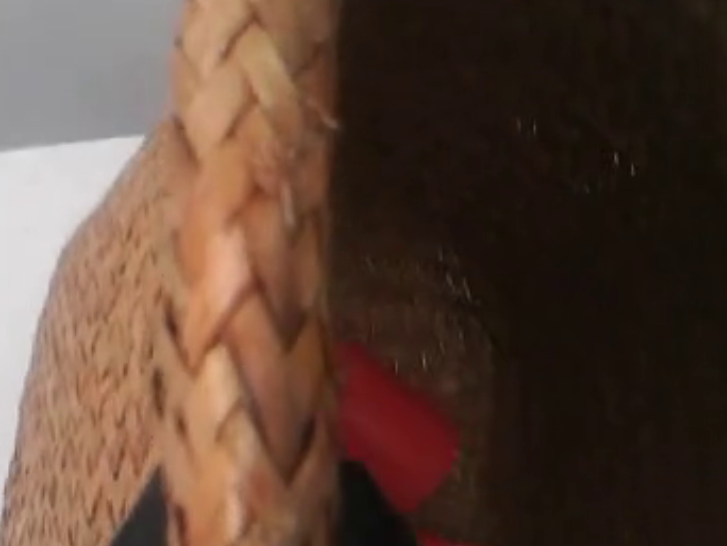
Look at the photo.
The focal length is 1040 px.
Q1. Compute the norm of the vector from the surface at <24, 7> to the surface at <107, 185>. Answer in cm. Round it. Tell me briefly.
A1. My estimate is 41 cm.

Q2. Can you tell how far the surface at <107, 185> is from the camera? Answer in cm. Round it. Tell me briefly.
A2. The camera is 61 cm from the surface at <107, 185>.

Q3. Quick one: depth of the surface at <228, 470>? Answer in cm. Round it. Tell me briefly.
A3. Approximately 7 cm.

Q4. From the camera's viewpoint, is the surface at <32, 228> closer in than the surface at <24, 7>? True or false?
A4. true

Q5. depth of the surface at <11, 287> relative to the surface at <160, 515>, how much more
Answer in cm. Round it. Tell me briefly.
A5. The surface at <11, 287> is 42 cm farther back.

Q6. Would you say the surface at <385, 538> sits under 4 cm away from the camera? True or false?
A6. false

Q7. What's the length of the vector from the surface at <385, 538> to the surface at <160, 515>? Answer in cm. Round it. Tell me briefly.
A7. Just about 2 cm.

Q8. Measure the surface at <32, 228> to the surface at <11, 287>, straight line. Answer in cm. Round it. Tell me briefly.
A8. Close to 5 cm.

